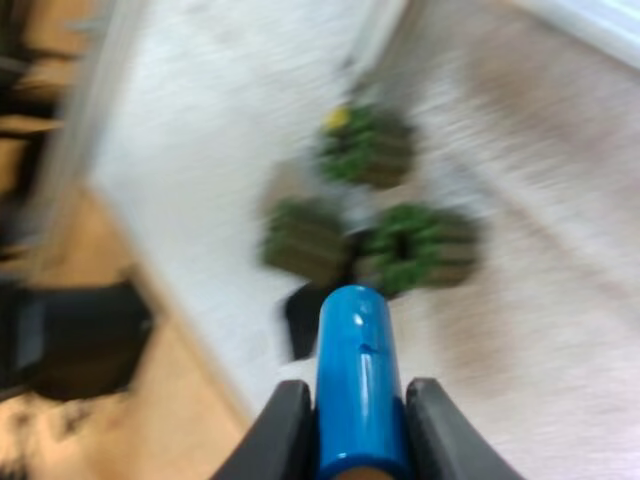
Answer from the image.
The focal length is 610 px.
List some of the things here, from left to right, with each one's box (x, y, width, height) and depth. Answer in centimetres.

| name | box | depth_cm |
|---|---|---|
| black plastic object | [0, 281, 153, 120] | 47.8 |
| black chair | [0, 0, 77, 118] | 161.4 |
| black plastic object | [212, 381, 103, 99] | 7.8 |
| black plastic object | [283, 283, 51, 77] | 37.0 |
| small green potted plant | [320, 106, 94, 83] | 30.5 |
| small green potted plant | [366, 204, 110, 92] | 28.1 |
| black plastic object | [406, 378, 116, 102] | 7.7 |

